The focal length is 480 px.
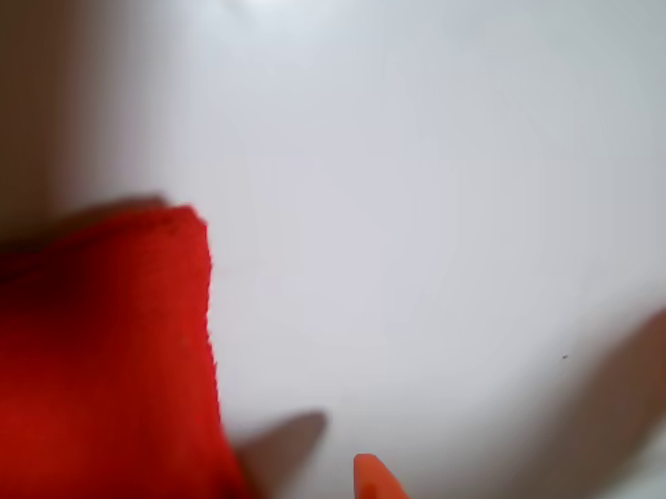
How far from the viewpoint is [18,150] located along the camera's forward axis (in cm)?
7.6

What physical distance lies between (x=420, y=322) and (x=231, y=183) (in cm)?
6.4

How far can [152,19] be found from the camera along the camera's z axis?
0.246ft

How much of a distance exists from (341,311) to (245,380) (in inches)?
1.12

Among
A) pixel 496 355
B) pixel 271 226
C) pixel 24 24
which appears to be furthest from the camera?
pixel 496 355

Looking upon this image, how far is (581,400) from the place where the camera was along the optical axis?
17.3cm

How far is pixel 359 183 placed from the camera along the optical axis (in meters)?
0.10

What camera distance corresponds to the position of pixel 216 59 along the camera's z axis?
0.266 ft

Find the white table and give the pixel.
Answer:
(447, 171)

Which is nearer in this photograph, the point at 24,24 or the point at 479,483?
the point at 24,24

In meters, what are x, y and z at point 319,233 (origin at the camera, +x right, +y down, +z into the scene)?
(-0.003, -0.004, 0.104)

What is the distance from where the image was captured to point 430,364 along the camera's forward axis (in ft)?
0.45

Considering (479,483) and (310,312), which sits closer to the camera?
(310,312)

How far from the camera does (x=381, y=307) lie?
0.12 m

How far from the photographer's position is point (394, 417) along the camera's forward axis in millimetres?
141

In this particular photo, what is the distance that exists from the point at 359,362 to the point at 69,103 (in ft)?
0.29

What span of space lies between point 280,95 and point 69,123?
37 mm

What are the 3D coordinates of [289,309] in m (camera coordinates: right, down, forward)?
(-0.010, 0.014, 0.110)

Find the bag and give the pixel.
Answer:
(50,392)
